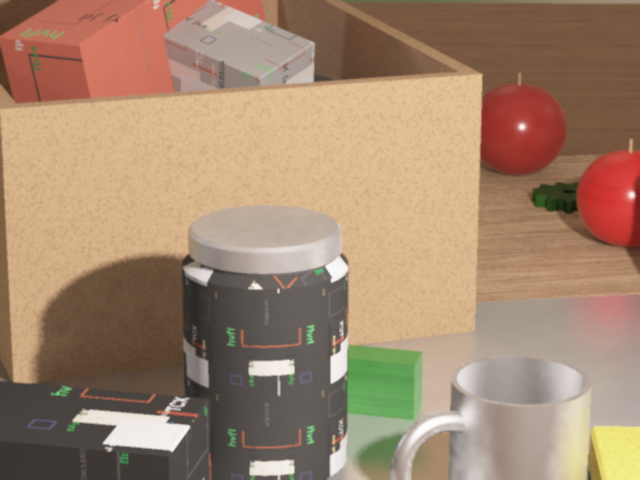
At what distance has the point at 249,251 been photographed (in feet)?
3.144

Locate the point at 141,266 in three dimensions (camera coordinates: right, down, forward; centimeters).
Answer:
(-10.8, 1.6, 115.0)

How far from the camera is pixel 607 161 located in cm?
139.2

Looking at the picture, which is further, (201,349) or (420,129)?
(420,129)

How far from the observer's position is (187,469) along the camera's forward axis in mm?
912

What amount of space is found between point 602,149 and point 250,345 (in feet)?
10.777

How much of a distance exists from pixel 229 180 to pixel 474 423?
29.9 centimetres

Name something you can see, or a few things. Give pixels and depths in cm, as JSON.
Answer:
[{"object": "jar", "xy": [268, 340], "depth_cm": 96.8}]

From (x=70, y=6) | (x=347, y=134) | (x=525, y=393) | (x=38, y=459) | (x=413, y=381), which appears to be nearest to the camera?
(x=38, y=459)

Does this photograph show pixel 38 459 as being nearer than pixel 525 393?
Yes

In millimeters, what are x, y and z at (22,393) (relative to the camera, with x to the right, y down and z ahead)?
(-148, 76, 948)

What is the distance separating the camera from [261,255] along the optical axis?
3.142 feet

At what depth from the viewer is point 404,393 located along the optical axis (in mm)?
1093

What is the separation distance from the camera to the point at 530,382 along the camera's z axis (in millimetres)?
964

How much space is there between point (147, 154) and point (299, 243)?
196mm

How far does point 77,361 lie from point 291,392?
0.721 feet

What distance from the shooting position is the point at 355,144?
3.847 ft

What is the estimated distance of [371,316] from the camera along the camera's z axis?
121.0cm
